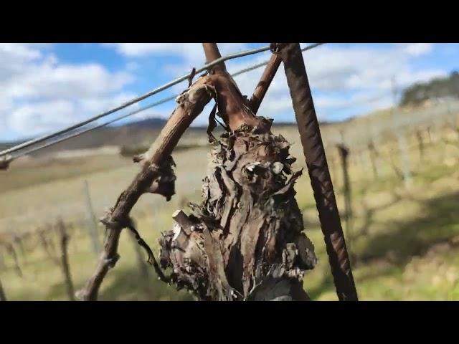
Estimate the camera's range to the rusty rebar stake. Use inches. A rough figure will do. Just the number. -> 20
